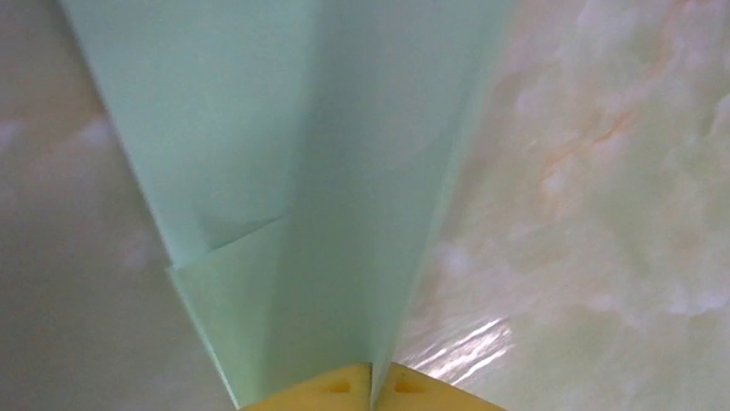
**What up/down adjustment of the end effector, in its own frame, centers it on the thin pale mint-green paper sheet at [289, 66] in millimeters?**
52mm up

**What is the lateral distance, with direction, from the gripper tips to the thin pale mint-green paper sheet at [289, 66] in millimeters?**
16mm left

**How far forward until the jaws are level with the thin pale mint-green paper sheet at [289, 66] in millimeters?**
25mm

